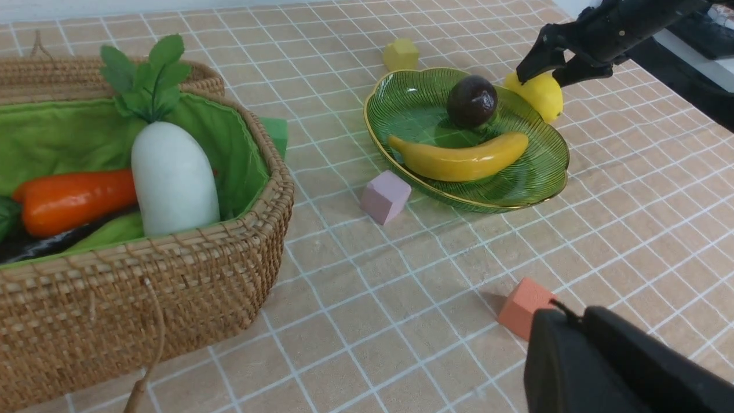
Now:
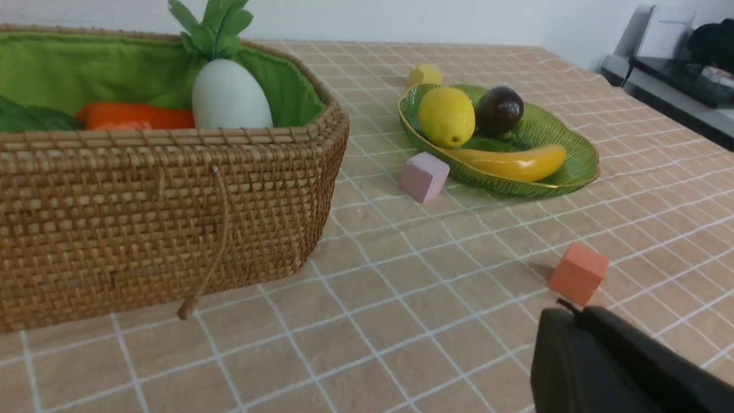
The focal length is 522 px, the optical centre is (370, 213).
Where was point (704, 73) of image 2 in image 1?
[710, 13]
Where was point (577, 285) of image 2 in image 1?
[522, 324]
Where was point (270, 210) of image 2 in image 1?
[211, 296]
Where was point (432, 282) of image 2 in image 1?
[383, 327]
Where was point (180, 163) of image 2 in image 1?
[110, 282]
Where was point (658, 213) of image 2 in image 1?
[624, 215]
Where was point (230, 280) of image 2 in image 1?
[178, 350]
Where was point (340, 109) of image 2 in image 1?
[283, 177]
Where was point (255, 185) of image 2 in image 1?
[191, 283]
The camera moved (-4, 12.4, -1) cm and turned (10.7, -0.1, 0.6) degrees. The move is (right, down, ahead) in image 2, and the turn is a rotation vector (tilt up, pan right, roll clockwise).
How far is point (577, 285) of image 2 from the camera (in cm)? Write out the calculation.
In image 1: (522, 324)
Lens distortion: small
Without the rotation = (522, 324) rotated by (-10.7, 0.1, -0.6) degrees = (534, 430)
Disparity in y = 430 - 285 = 145 px
Pixels from centre = 430 - 213 = 217 px
Depth = (focal length * move down - pixels from centre * move ahead) / disparity = (522 * 12.4 - 217 * (-1)) / 145 = (6472.8 - (-217)) / 145 = 6689.8 / 145 = 46.1 cm
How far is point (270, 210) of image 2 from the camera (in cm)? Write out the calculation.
In image 1: (211, 296)
Lens distortion: small
Without the rotation = (211, 296) rotated by (-10.7, 0.1, -0.6) degrees = (206, 402)
Disparity in y = 402 - 210 = 192 px
Pixels from centre = 402 - 213 = 189 px
Depth = (focal length * move down - pixels from centre * move ahead) / disparity = (522 * 12.4 - 189 * (-1)) / 192 = (6472.8 - (-189)) / 192 = 6661.8 / 192 = 34.7 cm
